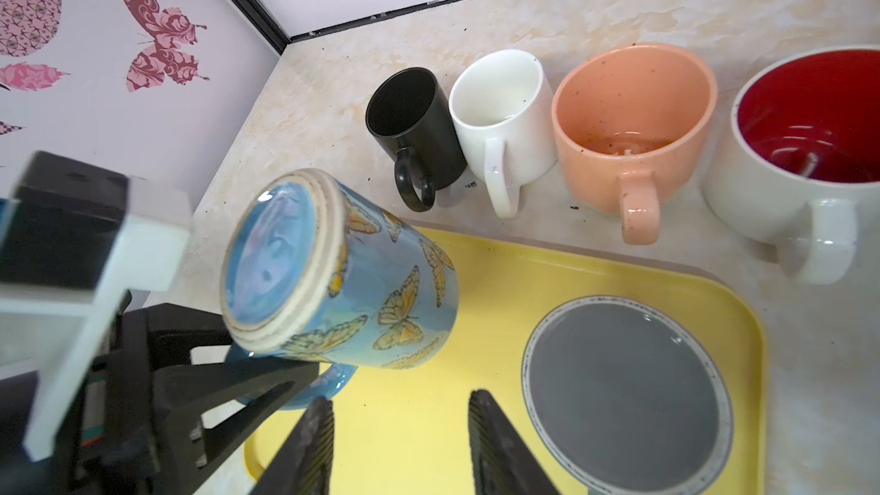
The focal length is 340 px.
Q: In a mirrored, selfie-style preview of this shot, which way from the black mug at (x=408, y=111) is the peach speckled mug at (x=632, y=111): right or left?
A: Left
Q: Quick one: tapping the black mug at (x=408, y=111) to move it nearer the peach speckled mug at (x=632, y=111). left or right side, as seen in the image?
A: Left
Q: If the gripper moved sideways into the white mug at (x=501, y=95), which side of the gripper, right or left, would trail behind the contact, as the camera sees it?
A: Left
